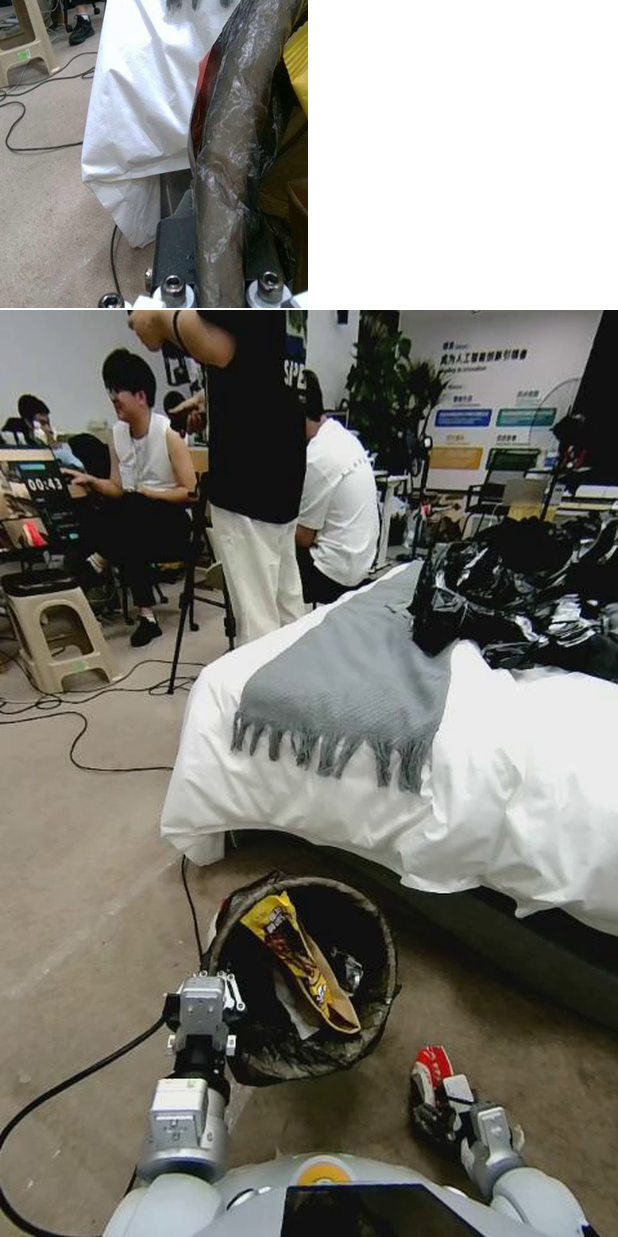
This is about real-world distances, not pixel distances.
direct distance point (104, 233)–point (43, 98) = 819 mm
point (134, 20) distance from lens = 430 mm
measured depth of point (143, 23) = 427 mm
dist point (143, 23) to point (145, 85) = 63 mm
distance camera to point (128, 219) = 508 mm
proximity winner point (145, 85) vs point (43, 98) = Point (145, 85)
